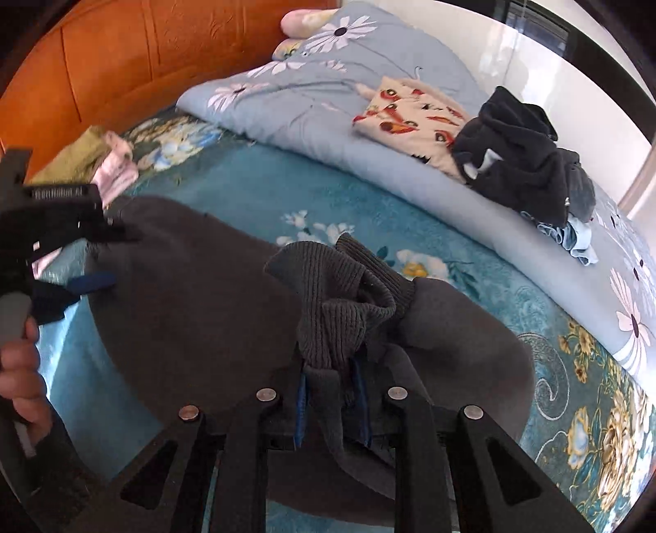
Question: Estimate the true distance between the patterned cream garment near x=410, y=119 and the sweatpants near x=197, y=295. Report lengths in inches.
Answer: 16.1 in

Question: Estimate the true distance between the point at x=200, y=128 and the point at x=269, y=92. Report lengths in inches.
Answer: 7.3 in

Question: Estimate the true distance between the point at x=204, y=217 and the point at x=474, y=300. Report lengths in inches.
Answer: 12.0 in

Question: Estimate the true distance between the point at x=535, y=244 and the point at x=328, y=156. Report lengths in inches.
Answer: 12.8 in

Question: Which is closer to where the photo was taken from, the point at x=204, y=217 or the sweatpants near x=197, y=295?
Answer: the sweatpants near x=197, y=295

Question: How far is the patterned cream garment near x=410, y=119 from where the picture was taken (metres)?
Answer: 0.344 m

